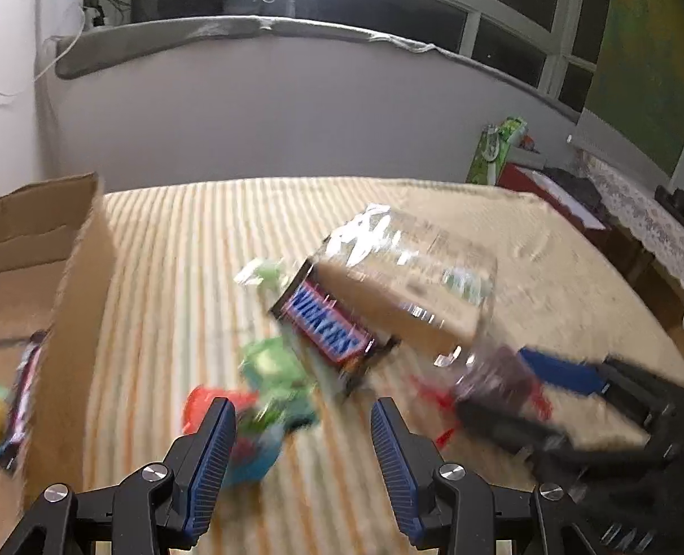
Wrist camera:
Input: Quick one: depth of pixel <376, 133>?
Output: 809 mm.
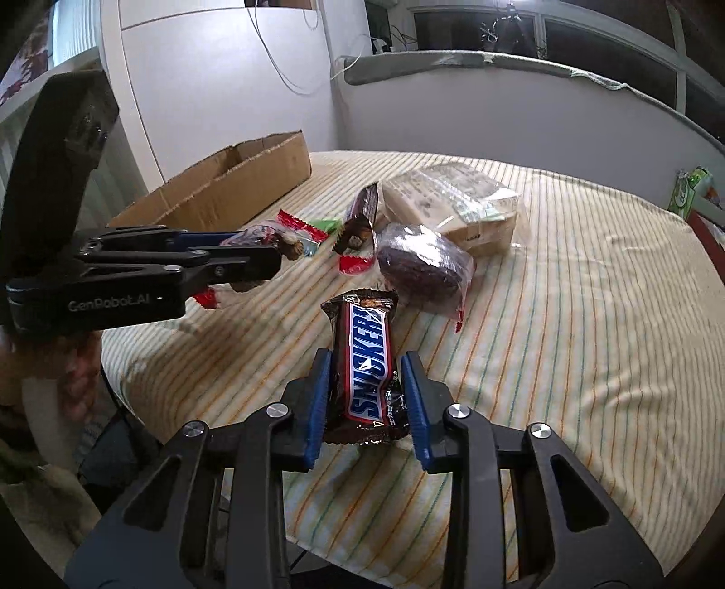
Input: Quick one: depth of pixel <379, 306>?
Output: 131 mm.
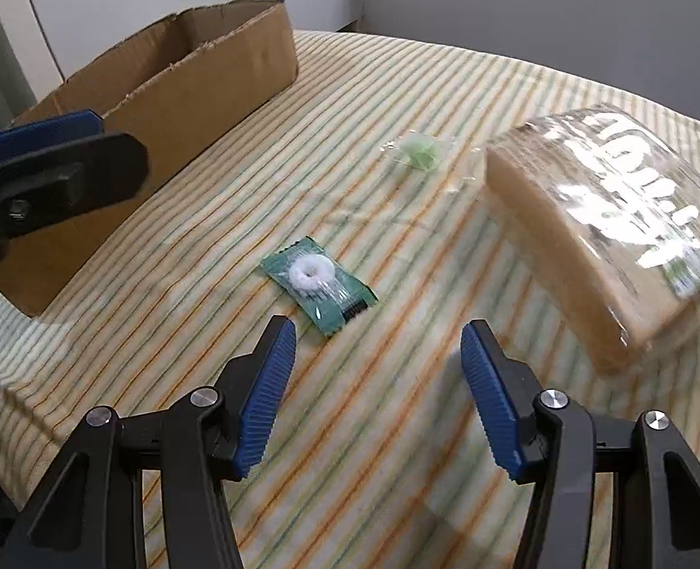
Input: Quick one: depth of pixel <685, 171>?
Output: 101 mm.
